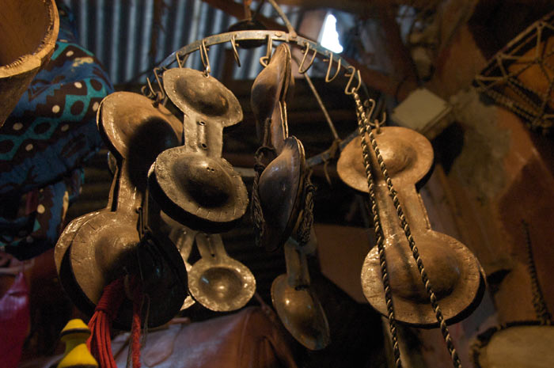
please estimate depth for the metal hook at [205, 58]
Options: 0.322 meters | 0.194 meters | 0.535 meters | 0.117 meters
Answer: 0.535 meters
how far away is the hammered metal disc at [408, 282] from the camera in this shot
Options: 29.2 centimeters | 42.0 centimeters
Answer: 42.0 centimeters
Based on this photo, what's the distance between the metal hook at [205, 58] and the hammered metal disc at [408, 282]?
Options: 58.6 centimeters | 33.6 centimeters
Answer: 33.6 centimeters
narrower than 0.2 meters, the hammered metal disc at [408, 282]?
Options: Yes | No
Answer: Yes
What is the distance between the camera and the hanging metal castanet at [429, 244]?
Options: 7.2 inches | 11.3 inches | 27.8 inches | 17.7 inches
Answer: 17.7 inches
